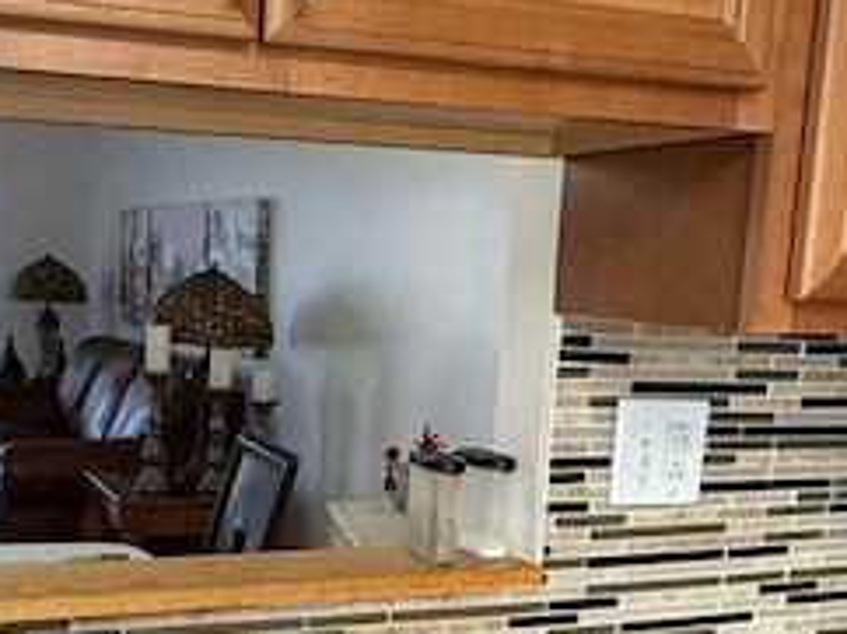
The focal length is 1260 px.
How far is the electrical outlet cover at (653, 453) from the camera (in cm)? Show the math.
Edge pixels: (659, 395), (659, 510)
Actual size ≈ 12.2 cm
Apparent size = 510 - 395 = 115 px
Depth = focal length * actual size / apparent size = 1260 * 12.2 / 115 = 133.7 cm
